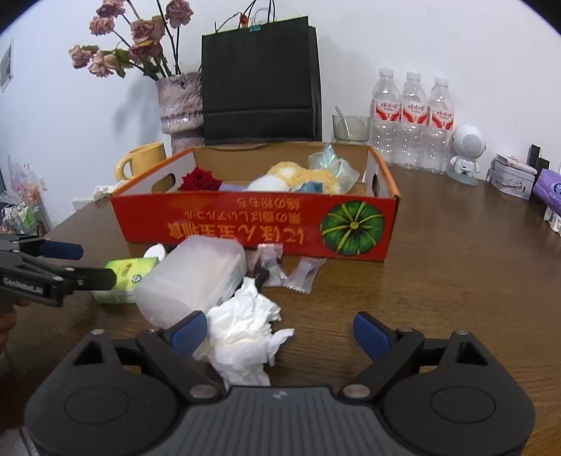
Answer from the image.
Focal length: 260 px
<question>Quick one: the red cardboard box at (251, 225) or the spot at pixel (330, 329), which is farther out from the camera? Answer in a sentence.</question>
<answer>That would be the red cardboard box at (251, 225).</answer>
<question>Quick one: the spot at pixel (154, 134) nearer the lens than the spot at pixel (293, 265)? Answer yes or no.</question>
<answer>no</answer>
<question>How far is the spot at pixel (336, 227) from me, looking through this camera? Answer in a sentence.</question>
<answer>The spot at pixel (336, 227) sits about 9.3 inches away.</answer>
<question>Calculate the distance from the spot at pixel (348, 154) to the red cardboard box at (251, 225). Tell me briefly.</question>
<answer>Straight line: 9.6 inches.</answer>
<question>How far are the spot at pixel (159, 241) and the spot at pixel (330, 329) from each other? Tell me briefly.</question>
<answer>Roughly 8.9 inches.</answer>
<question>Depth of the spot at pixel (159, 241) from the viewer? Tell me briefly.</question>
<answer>11.6 inches from the camera.</answer>
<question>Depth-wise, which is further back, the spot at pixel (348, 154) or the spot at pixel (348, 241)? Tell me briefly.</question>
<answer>The spot at pixel (348, 154), by depth.</answer>
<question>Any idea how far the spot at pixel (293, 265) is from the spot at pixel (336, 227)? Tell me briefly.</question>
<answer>Best guess: 2.1 inches.</answer>
